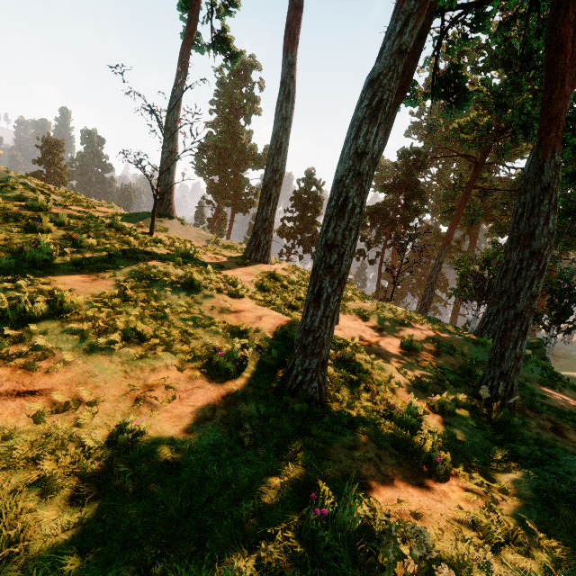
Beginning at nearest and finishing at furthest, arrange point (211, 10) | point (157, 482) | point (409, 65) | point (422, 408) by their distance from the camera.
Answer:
point (157, 482), point (422, 408), point (409, 65), point (211, 10)

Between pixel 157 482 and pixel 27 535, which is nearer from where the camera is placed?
pixel 27 535

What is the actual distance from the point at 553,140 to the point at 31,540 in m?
10.0

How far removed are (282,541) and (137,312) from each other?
5055mm

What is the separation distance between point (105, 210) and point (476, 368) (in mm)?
18525

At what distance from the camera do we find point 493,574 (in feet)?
7.93

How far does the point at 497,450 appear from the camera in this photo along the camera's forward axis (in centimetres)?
469

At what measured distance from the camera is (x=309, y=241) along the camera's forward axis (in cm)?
4650

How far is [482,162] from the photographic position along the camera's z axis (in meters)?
26.9

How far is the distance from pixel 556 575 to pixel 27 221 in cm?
1290

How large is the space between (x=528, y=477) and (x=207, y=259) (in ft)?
40.5

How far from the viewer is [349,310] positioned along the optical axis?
12.4 meters

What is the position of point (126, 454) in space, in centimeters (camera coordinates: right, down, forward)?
(-178, 184, 317)

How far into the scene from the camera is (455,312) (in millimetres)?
57625

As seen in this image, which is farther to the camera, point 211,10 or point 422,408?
point 211,10

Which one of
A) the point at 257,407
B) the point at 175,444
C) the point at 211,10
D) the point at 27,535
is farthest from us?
the point at 211,10

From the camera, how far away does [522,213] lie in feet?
40.7

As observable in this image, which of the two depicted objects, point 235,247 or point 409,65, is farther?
point 235,247

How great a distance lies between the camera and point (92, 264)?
7.80m

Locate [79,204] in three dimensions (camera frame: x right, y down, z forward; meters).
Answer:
(-10.50, -4.19, 14.51)

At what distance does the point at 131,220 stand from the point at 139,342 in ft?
39.8

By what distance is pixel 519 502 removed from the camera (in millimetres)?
3500

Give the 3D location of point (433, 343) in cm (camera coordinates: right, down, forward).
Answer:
(559, 213, 1109)
